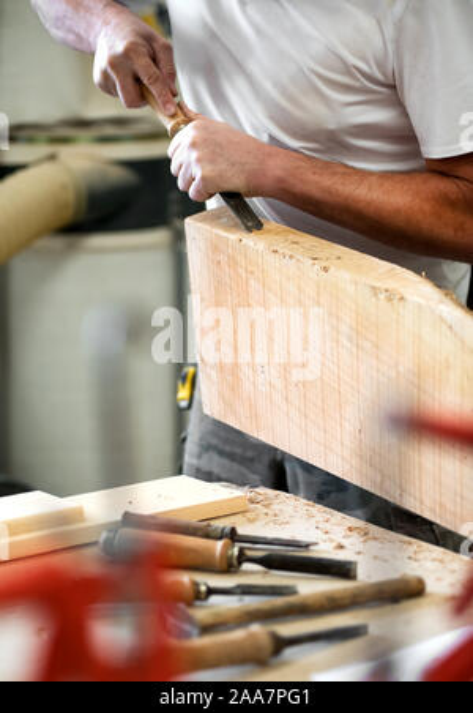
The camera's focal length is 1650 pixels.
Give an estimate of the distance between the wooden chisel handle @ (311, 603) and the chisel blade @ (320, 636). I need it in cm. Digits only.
6.8

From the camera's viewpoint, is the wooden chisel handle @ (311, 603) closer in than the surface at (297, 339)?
yes

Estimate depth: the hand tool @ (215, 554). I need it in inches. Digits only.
73.0

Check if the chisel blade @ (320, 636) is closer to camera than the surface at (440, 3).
yes

